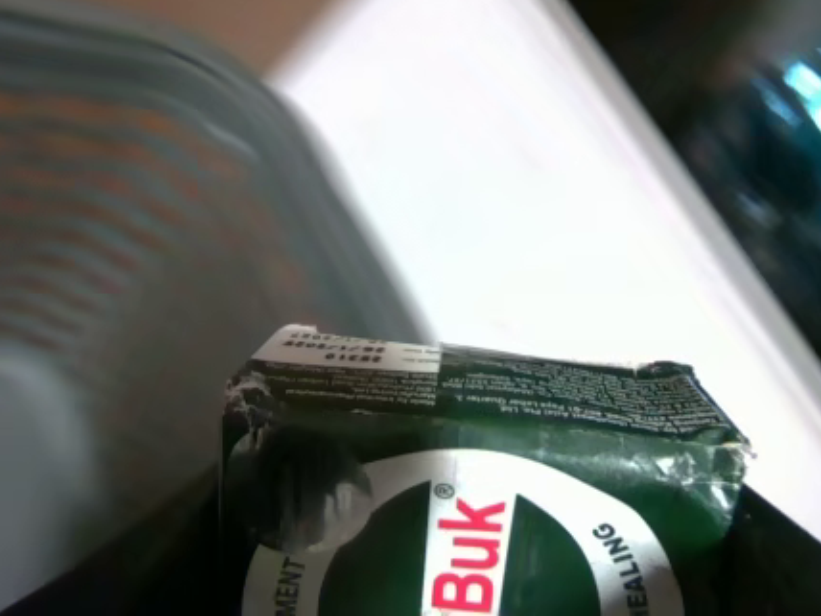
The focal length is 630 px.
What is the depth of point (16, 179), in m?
0.278
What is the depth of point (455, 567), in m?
0.080
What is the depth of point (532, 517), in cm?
7.9
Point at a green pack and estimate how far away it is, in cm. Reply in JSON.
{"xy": [463, 480], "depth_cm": 7.8}
